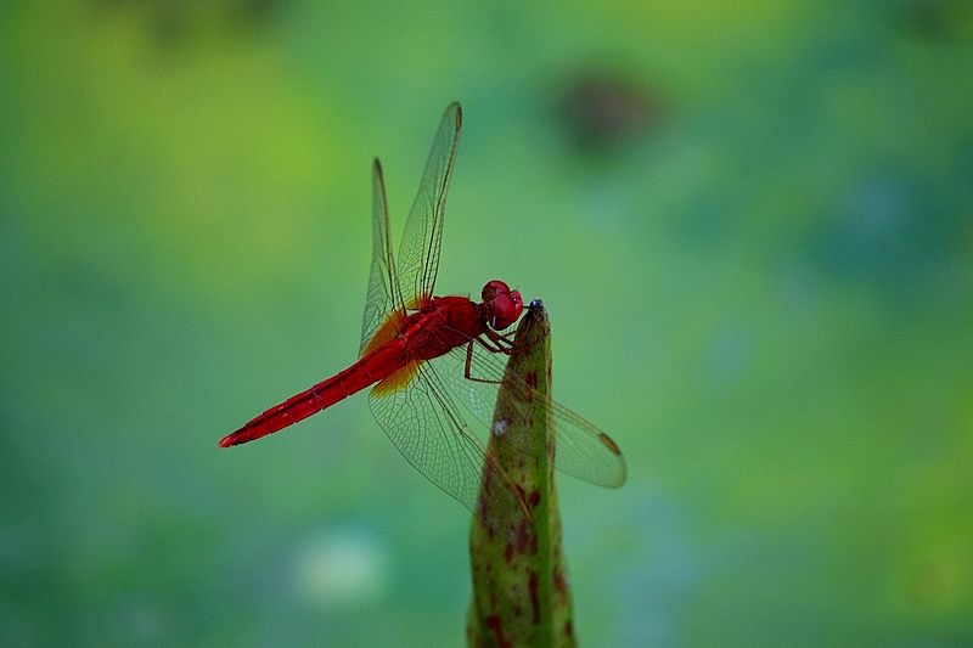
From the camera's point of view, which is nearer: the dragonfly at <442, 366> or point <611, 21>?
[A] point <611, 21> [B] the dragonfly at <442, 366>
[B] the dragonfly at <442, 366>
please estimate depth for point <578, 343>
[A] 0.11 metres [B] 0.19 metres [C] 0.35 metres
[B] 0.19 metres
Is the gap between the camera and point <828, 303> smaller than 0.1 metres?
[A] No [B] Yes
[A] No
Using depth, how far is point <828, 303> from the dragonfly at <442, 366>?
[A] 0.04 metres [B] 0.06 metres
[B] 0.06 metres
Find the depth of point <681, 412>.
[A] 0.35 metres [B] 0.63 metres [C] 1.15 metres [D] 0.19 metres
[D] 0.19 metres
